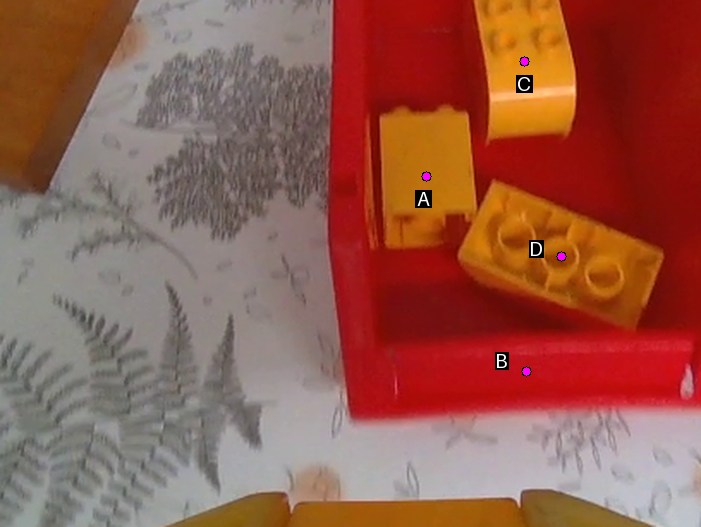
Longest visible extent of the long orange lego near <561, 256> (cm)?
The span of the long orange lego near <561, 256> along its longest direction is 6.5 centimetres.

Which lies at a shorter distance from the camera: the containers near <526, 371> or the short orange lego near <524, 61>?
The nearer to the camera, of the containers near <526, 371> and the short orange lego near <524, 61>, is the containers.

